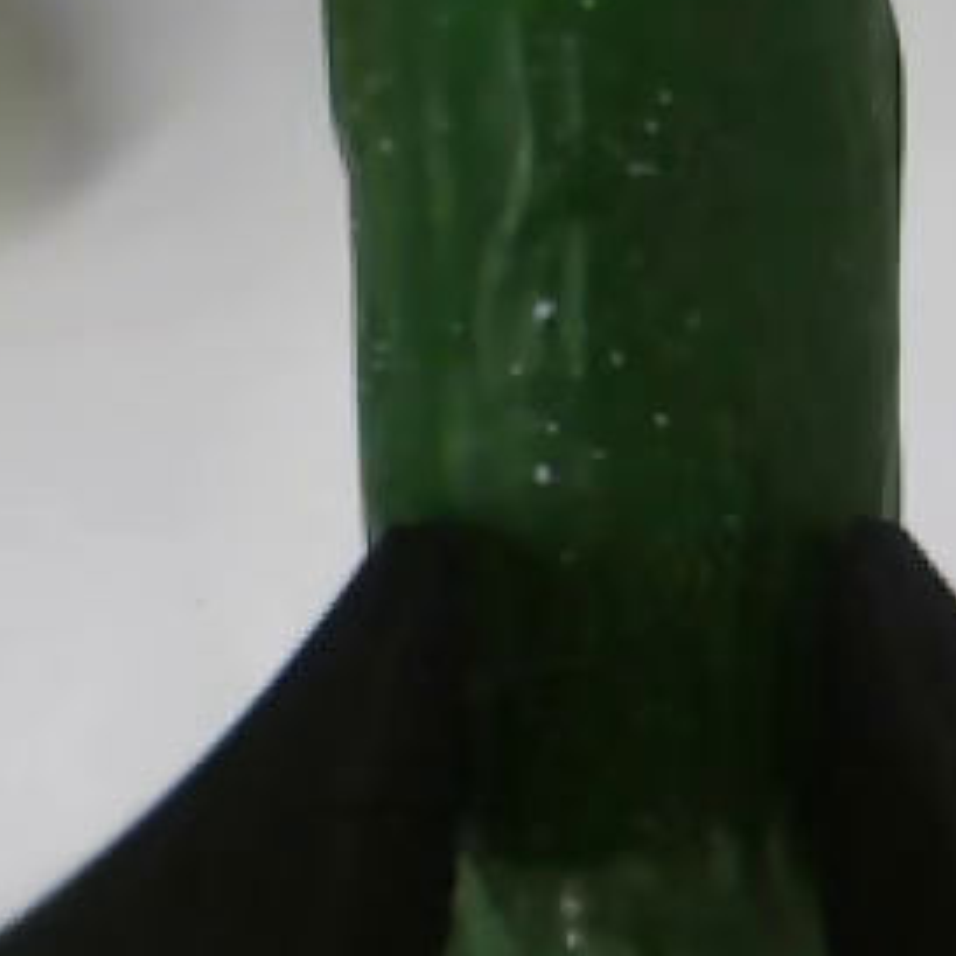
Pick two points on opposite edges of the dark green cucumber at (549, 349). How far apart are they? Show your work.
Real size: about 3.8 cm
Endpoints: (359, 363), (897, 324)
Size in pixels = sqrt((897 - 359)^2 + (363 - 324)^2) = 539 px
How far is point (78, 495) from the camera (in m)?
0.272
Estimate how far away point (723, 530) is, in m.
0.112
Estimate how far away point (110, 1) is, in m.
0.255
